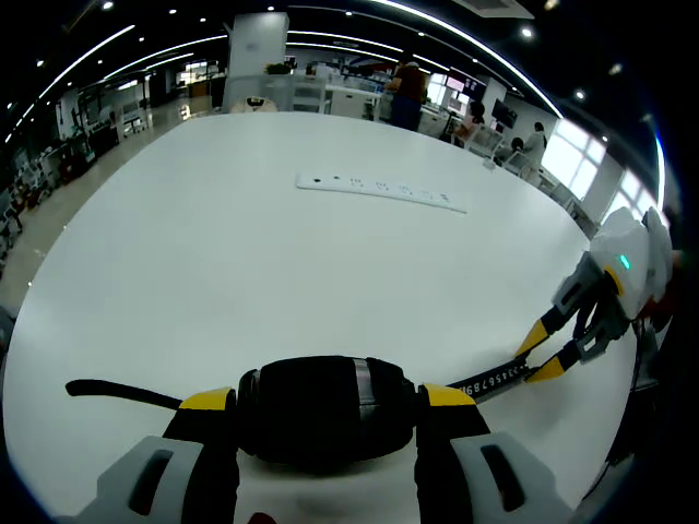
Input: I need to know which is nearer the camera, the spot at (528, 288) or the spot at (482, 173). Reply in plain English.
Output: Of the spot at (528, 288) and the spot at (482, 173), the lower depth value goes to the spot at (528, 288).
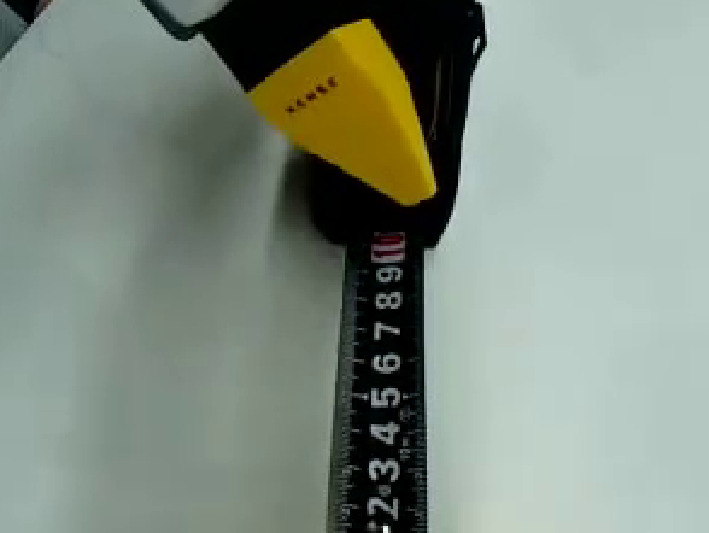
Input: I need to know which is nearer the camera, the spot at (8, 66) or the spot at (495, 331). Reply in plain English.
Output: Of the spot at (8, 66) and the spot at (495, 331), the lower depth value goes to the spot at (495, 331).
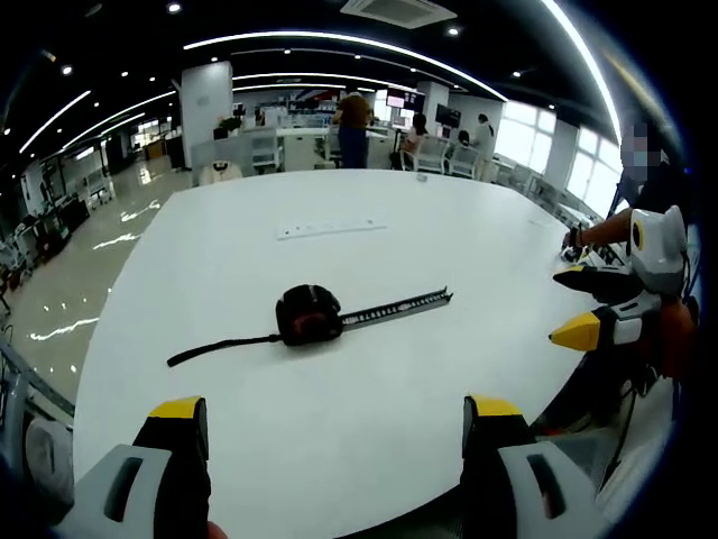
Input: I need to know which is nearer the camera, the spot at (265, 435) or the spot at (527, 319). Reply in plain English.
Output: Of the spot at (265, 435) and the spot at (527, 319), the lower depth value goes to the spot at (265, 435).
